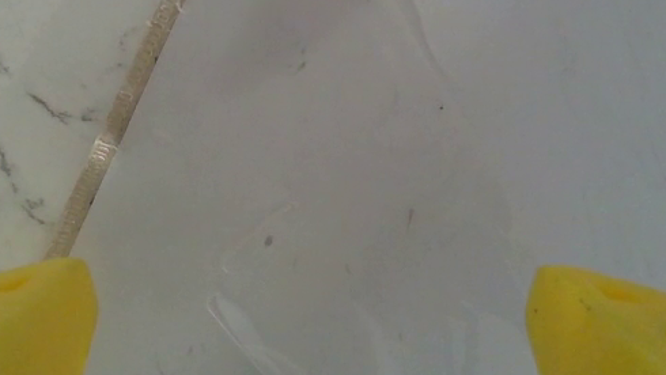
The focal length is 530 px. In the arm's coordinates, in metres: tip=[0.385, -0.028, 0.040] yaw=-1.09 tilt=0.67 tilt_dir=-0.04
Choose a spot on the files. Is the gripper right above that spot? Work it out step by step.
Files: at (485, 4)
Where the gripper would land: (265, 258)
Gap right in the image ≈ 0.061 m
Gap up in the image ≈ 0.065 m
Image right, in the arm's axes = (cos(yaw), sin(yaw)) = (cos(-1.09), sin(-1.09)) = (0.462, -0.887)
Image up, in the arm's axes = (-sin(yaw), cos(yaw)) = (0.887, 0.462)
Move = gap right × image right + gap up × image up = 0.061 × (0.462, -0.887) + 0.065 × (0.887, 0.462) = (0.086, -0.024) m
New position = tip + move = (0.385, -0.028) + (0.086, -0.024) = (0.471, -0.052) m
Distance to move = √(0.086² + (-0.024)²) = 0.089 m
Lined up (within 0.02 m)? 0.089 ≥ 0.02, so no
